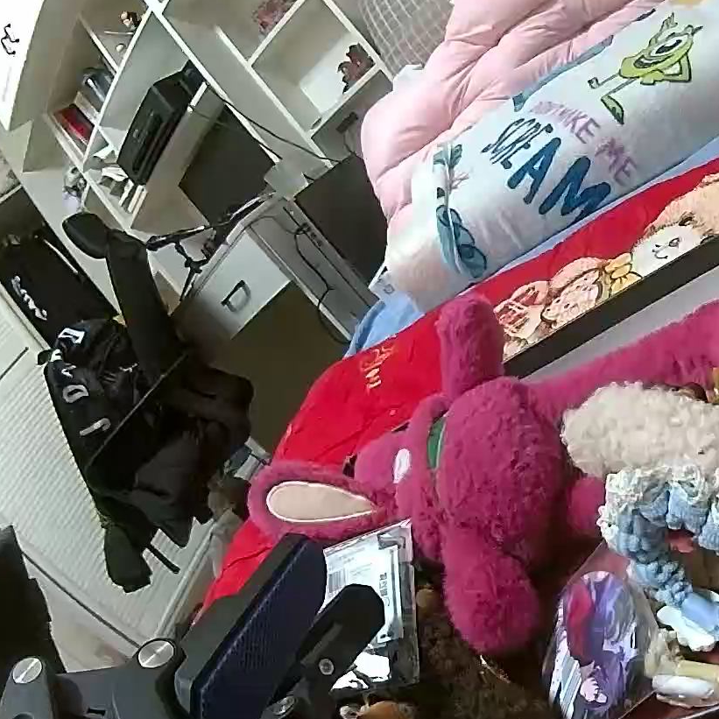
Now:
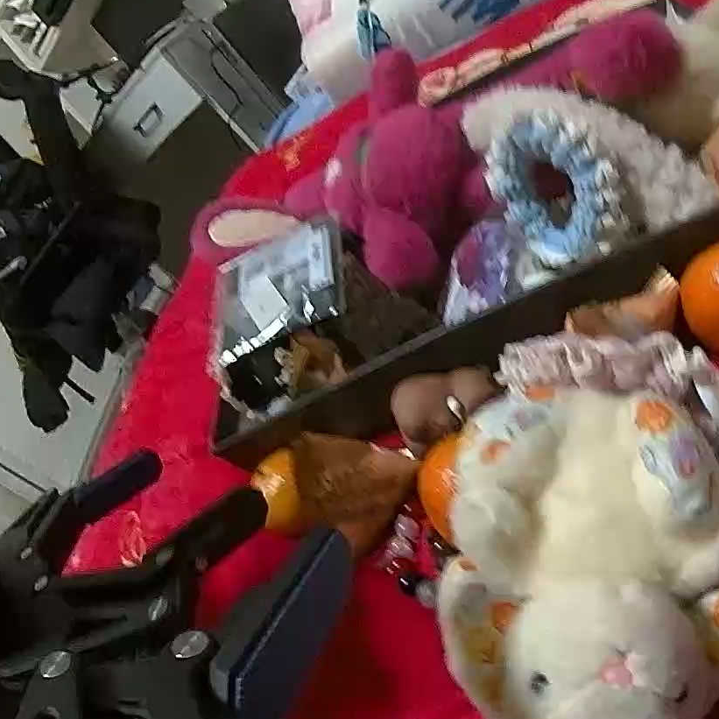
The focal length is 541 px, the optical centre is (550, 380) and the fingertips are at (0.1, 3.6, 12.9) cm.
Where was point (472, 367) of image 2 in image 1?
out of view
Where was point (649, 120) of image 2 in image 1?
out of view
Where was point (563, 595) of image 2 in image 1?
out of view
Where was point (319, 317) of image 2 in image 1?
[388, 683]
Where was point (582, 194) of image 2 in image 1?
out of view
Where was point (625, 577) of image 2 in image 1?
out of view
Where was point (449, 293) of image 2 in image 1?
[556, 653]
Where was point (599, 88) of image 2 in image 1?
out of view
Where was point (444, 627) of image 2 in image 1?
out of view
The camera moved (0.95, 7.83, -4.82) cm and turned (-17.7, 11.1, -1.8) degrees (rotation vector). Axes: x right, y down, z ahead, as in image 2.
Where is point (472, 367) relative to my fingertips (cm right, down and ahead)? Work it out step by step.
In image 1: out of view, so can't triangulate
Estimated depth: about 20.4 cm
Right of the camera = (x - centre x) * depth / focal length = (472 - 550) * 20.4 / 541 = -2.9 cm
Down from the camera = (y - centre y) * depth / focal length = (367 - 380) * 20.4 / 541 = -0.5 cm
From the fingertips = (right, down, depth) - fingertips = (-2.9, -0.5, 20.4) - (0.1, 3.6, 12.9) = (-3.0, -4.1, 7.5) cm
Between the fingers? no
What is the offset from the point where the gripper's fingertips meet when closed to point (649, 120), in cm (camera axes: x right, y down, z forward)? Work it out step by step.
In image 1: out of view, so can't triangulate
Estimated depth: about 19.8 cm
Right of the camera: about 4.0 cm
Down from the camera: about -10.5 cm
From the fingertips = (right, down, depth) - fingertips = (4.0, -10.5, 19.8) - (0.1, 3.6, 12.9) = (3.9, -14.1, 6.9) cm
Between the fingers? no
